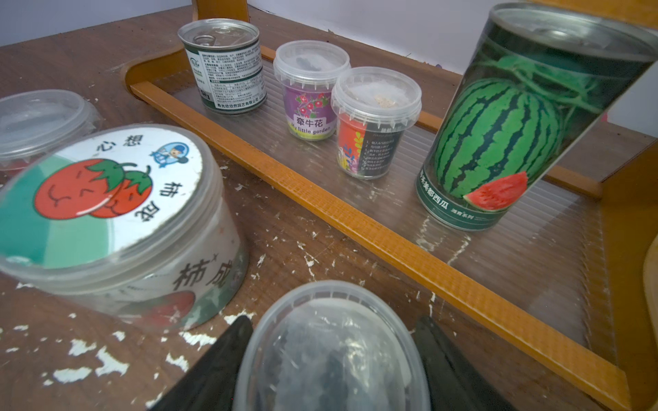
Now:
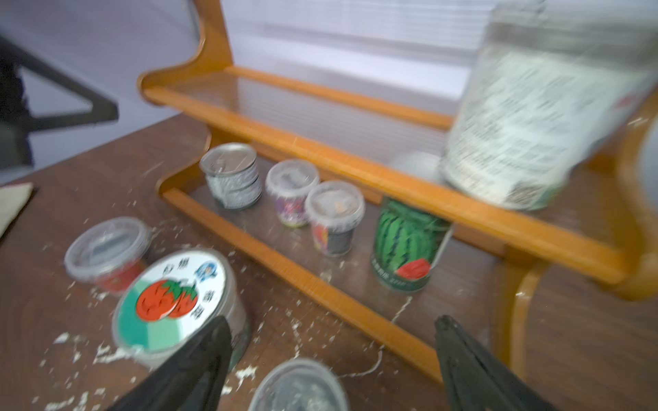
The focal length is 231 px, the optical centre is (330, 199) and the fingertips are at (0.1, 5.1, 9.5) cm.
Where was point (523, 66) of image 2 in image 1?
out of view
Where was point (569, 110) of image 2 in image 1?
out of view
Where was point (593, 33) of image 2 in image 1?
out of view
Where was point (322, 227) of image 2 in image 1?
[359, 123]
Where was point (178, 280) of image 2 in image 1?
[120, 163]
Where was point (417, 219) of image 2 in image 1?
[557, 84]
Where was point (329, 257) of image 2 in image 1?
[358, 179]
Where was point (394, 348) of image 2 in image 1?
[460, 300]
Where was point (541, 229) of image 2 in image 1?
out of view
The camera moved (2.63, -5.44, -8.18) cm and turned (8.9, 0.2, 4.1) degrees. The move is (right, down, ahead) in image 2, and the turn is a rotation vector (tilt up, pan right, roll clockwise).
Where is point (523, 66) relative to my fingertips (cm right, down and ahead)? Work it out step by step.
Same point in image 1: out of view, so can't triangulate
Depth ≈ 11.8 cm
Right of the camera ≈ 9.9 cm
Down from the camera ≈ -6.4 cm
From the fingertips = (right, down, depth) − fingertips = (9.9, -6.4, 11.8) − (0.1, 5.1, 9.5) = (9.8, -11.5, 2.3) cm
Between the fingers? no
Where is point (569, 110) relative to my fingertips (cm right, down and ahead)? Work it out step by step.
Same point in image 1: out of view, so can't triangulate
Depth ≈ 11.7 cm
Right of the camera ≈ 12.1 cm
Down from the camera ≈ -4.2 cm
From the fingertips = (right, down, depth) − fingertips = (12.1, -4.2, 11.7) − (0.1, 5.1, 9.5) = (12.0, -9.3, 2.2) cm
Between the fingers? no
